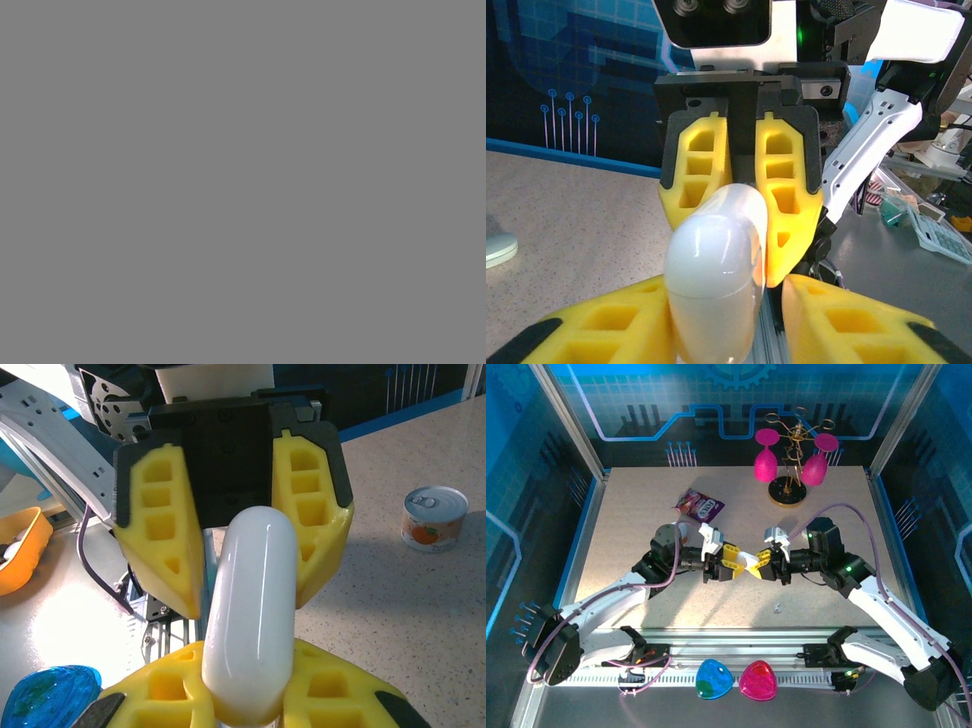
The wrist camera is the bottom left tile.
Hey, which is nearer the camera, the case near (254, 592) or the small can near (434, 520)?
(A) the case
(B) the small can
A
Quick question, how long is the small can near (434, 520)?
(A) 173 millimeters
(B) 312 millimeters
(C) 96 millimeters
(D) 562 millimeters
C
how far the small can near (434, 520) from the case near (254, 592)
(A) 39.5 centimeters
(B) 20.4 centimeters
A
